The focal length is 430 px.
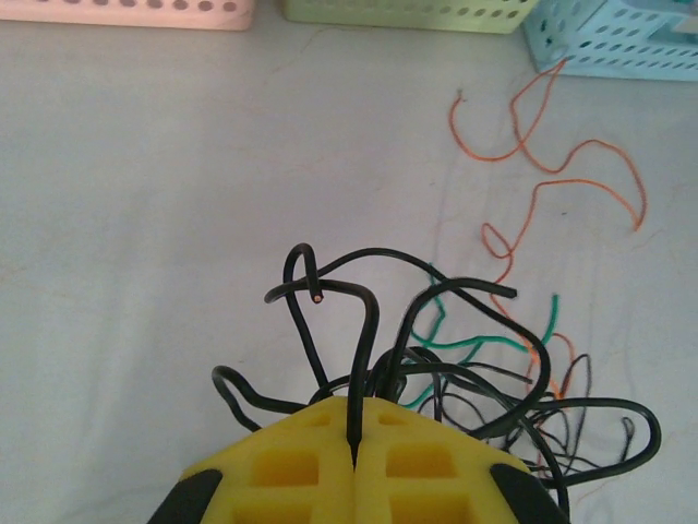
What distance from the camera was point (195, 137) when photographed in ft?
0.86

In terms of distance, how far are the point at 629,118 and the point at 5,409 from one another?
0.48 m

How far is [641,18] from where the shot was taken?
0.29 m

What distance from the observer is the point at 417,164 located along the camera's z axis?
29.8 centimetres

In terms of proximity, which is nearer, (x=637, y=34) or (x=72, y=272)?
(x=72, y=272)

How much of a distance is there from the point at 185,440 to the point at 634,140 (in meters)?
0.41

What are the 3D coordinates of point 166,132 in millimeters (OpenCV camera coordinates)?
(-111, -78, 258)

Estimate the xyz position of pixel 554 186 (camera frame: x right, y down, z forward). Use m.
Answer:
(0.156, -0.057, 0.325)

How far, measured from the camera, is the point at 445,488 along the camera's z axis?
5.9 centimetres

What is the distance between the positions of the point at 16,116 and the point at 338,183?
0.614 feet

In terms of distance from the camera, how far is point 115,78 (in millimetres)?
260

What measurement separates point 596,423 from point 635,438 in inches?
1.23

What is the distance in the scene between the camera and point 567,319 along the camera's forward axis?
29.4 centimetres

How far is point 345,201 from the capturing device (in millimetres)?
276

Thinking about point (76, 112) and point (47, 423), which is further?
point (76, 112)

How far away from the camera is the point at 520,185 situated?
0.32 m

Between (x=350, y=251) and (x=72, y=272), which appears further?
(x=350, y=251)
